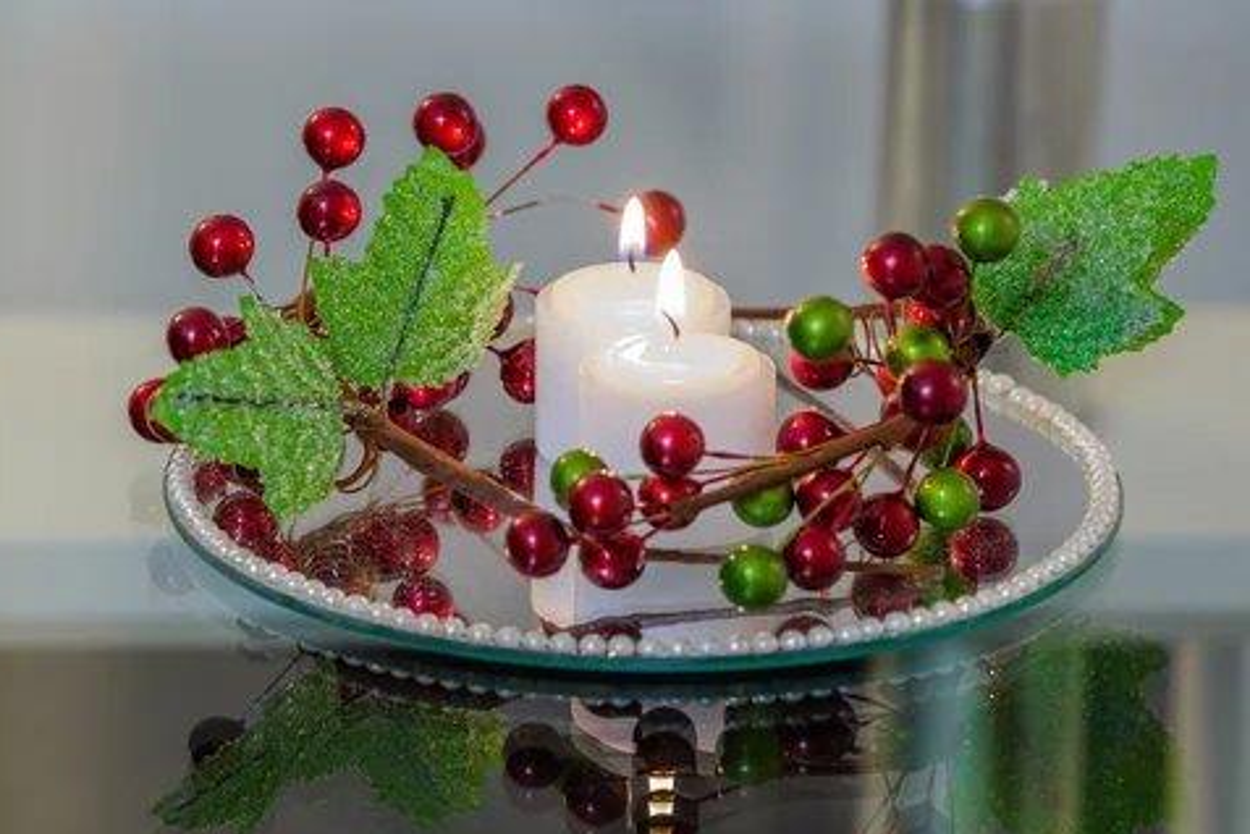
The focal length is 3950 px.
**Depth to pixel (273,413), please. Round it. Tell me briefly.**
Pixel (273,413) sits 0.97 m from the camera.

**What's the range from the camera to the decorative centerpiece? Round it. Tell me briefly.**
The decorative centerpiece lies at roughly 0.97 m from the camera.

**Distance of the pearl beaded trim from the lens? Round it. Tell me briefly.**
The pearl beaded trim lies at roughly 0.93 m from the camera.

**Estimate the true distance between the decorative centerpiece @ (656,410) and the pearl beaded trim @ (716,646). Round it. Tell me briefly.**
distance from the decorative centerpiece @ (656,410) to the pearl beaded trim @ (716,646) is roughly 0.07 m

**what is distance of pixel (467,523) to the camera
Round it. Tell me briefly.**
The depth of pixel (467,523) is 1.01 m.

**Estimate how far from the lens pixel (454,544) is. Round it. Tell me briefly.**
Pixel (454,544) lies at roughly 0.99 m from the camera.

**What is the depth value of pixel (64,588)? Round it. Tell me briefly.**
Seen from the camera, pixel (64,588) lies at a depth of 1.03 m.

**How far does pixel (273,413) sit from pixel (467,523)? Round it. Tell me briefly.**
Pixel (467,523) and pixel (273,413) are 0.07 m apart.

